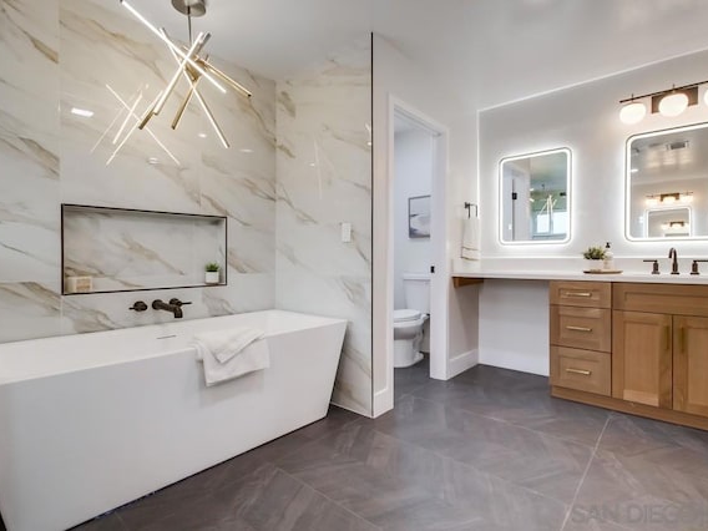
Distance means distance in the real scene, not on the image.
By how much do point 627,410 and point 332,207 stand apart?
2515 mm

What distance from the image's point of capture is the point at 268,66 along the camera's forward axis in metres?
2.94

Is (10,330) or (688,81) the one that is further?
(688,81)

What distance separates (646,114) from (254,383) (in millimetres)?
3440

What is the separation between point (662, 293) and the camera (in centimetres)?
237

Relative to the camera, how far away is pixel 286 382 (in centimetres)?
226

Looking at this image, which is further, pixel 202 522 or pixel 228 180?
pixel 228 180

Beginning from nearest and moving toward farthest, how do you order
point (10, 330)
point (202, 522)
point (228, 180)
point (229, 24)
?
point (202, 522) < point (10, 330) < point (229, 24) < point (228, 180)

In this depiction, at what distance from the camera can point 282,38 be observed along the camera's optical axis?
8.28 ft

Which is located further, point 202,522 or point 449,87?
point 449,87

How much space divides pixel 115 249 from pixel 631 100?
390 centimetres

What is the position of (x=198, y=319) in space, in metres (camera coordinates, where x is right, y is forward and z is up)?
(-1.10, 2.70, -0.39)

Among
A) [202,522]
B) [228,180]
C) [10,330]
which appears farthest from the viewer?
[228,180]

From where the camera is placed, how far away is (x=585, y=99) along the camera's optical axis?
313cm

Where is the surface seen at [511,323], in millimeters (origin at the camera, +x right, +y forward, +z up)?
(1516, 3557, -557)

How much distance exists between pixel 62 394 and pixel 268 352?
910mm

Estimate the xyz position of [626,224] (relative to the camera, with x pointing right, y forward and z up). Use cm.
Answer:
(219, 295, 32)

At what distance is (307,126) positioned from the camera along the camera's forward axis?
9.64ft

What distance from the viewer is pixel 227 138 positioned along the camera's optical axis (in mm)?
2869

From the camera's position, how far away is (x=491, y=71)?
295cm

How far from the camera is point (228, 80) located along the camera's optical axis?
2.00 metres

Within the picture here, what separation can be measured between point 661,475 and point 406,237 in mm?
3002

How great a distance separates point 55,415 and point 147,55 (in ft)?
7.17
